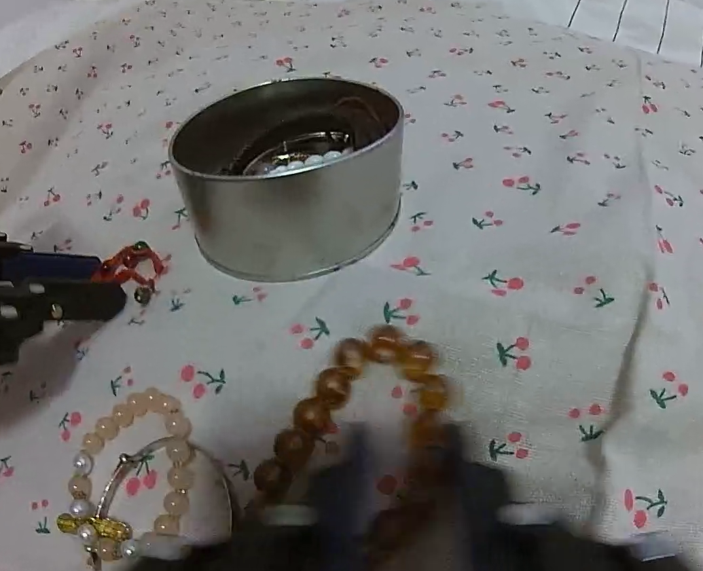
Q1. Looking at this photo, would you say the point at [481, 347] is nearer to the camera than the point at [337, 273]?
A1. Yes.

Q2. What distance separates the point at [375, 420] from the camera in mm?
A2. 119

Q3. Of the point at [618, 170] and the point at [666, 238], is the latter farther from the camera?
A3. No.

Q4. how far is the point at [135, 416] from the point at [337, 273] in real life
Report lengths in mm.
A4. 94

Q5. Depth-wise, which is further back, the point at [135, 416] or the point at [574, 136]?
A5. point at [574, 136]

